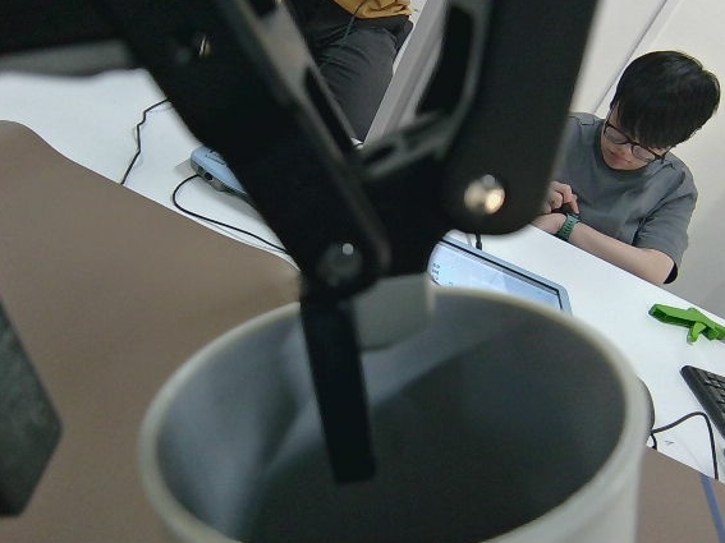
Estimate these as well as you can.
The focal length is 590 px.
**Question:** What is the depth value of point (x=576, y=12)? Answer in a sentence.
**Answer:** Looking through the camera, point (x=576, y=12) is about 3.3 in away.

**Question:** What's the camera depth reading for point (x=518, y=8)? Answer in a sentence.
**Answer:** The camera is separated from point (x=518, y=8) by 3.3 in.

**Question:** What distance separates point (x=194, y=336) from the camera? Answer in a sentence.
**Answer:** Point (x=194, y=336) lies at roughly 18.2 in from the camera.

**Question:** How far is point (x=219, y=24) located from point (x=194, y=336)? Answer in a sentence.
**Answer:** The 3D distance between point (x=219, y=24) and point (x=194, y=336) comes to 16.1 in.

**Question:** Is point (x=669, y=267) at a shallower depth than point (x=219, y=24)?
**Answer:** No.

